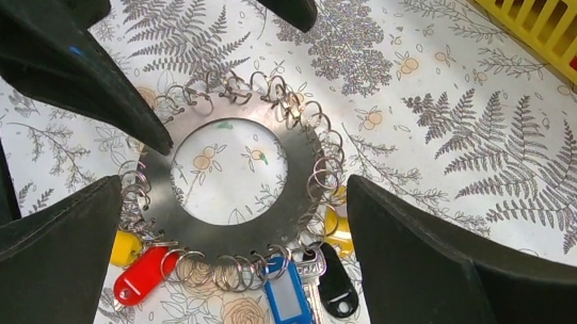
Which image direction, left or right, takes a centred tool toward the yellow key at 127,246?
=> left
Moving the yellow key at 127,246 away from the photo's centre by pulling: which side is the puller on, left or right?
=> left
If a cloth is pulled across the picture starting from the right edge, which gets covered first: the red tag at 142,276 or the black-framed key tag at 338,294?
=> the black-framed key tag
